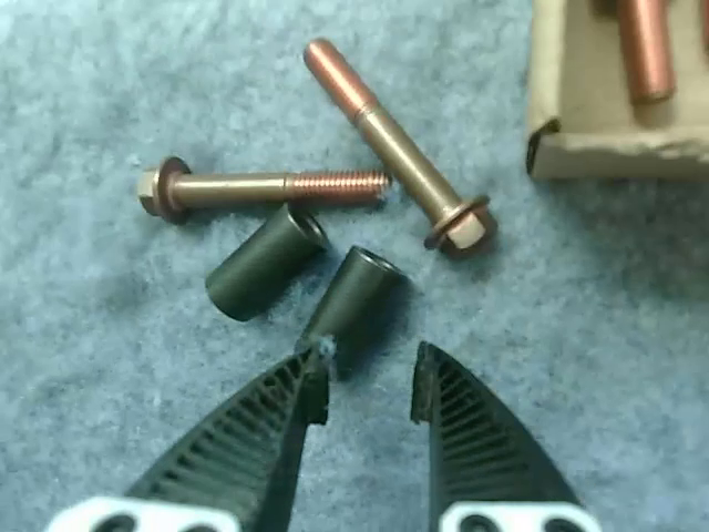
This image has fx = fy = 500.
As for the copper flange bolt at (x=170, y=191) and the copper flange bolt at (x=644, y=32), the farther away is the copper flange bolt at (x=170, y=191).
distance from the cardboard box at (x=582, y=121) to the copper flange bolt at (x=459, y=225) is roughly 4.1 cm
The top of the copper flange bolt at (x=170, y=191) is 1.6 cm above the table.
